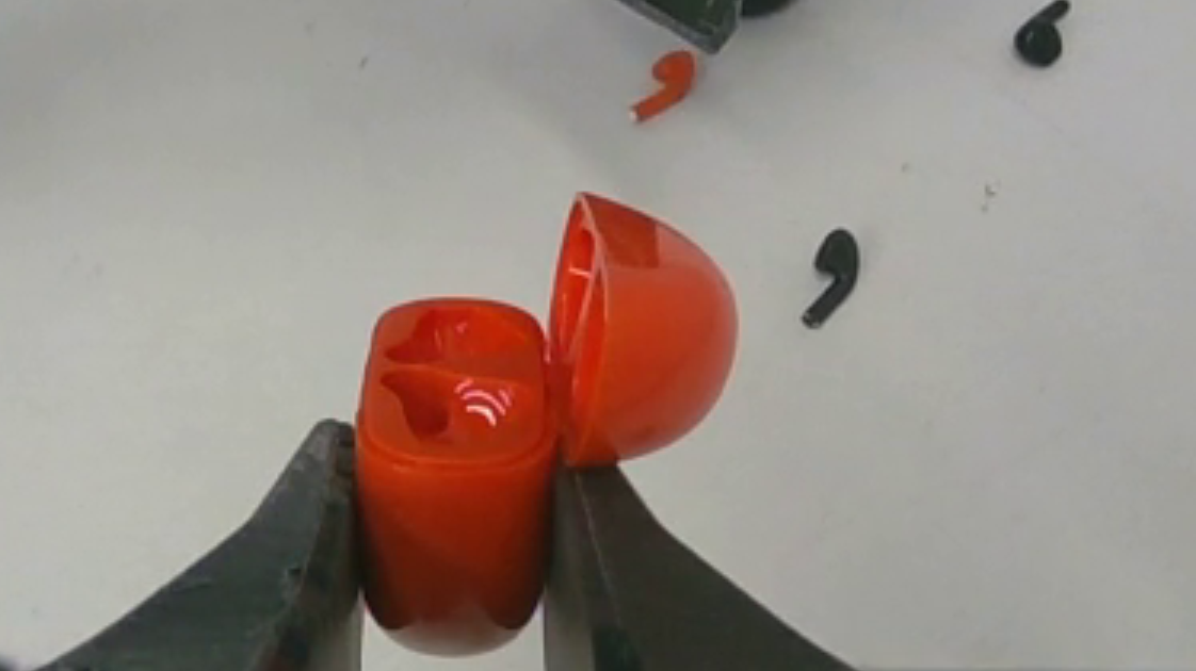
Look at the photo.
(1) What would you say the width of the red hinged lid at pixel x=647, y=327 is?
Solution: 1.9 cm
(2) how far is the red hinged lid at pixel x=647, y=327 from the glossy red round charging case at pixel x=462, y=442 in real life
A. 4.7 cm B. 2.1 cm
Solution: B. 2.1 cm
